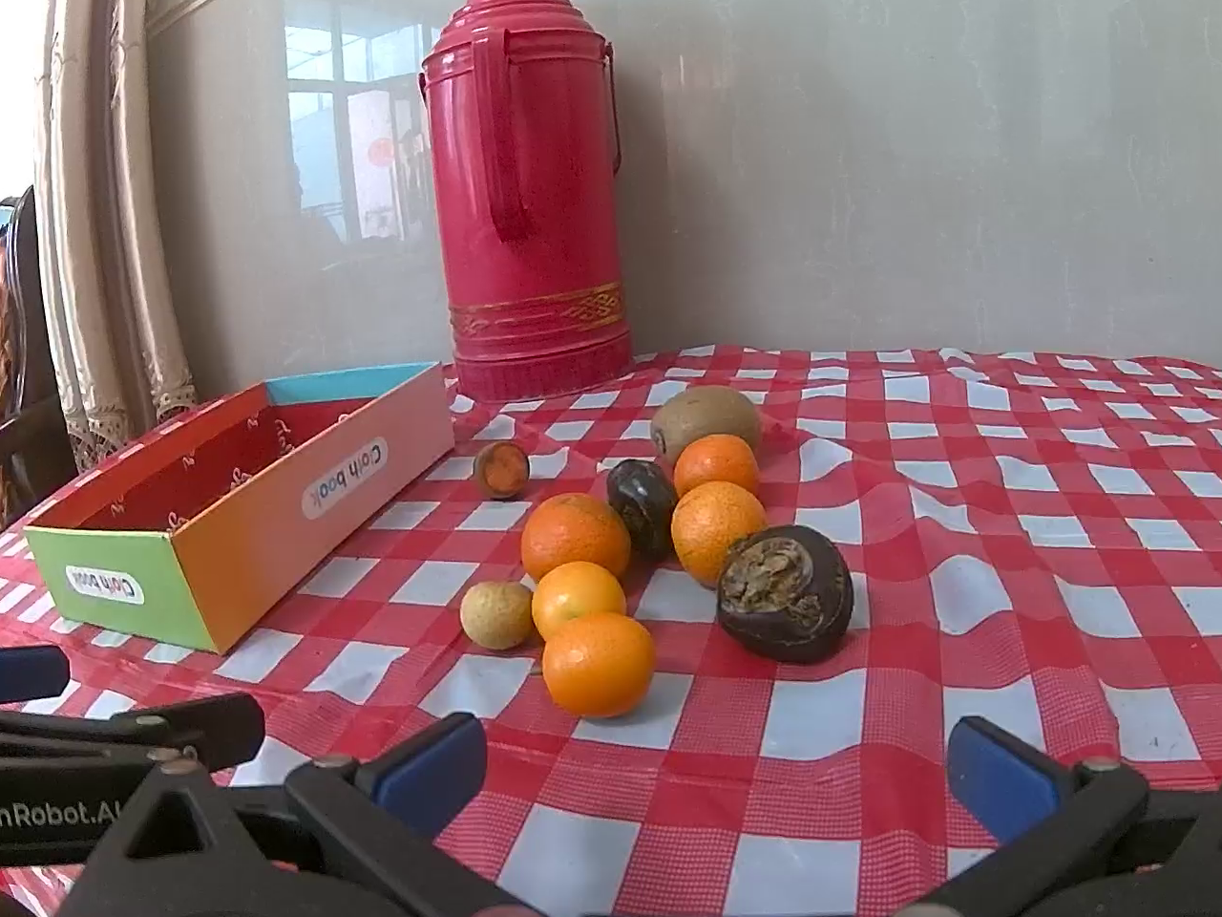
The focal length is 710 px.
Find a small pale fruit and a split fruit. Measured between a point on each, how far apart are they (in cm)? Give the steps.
Small pale fruit: at (496, 609), depth ~ 23.5 cm
Split fruit: at (783, 587), depth ~ 22.2 cm
Difference in the image plane ~ 9.6 cm
Depth difference = 23.5 - 22.2 = 1.3 cm
Total distance = sqrt(difference in the image plane**2 + depth difference**2) = sqrt(9.6**2 + 1.3**2) = 9.7 cm
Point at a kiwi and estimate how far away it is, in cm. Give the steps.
Pixel: (703, 411)
Edges: (651, 428), (759, 415)
Span in pixels = sqrt((759 - 651)**2 + (428 - 415)**2) = 109 px
Real span ~ 5.6 cm
Distance from the camera = focal length * real span / span in pixels = 710 * 5.6 / 109 = 36.5 cm
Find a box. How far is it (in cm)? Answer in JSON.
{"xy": [183, 540], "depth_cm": 22.1}
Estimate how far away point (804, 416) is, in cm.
43.6
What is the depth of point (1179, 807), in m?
0.075
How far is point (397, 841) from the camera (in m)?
0.068
